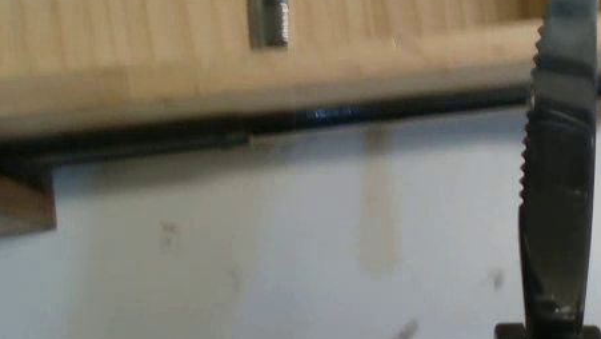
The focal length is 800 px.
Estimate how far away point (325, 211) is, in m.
0.443
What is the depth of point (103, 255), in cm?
42.9
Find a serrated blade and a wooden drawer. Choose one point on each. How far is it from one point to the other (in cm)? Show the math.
Serrated blade: pixel (557, 179), depth: about 17.4 cm
Wooden drawer: pixel (113, 19), depth: about 41.2 cm
Offset across the image: about 20.5 cm
Depth offset = 41.2 - 17.4 = 23.8 cm
Straight-line distance = sqrt(offset across the image^2 + depth offset^2) = sqrt(20.5^2 + 23.8^2) = 31.4 cm
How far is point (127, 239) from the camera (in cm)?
43.1
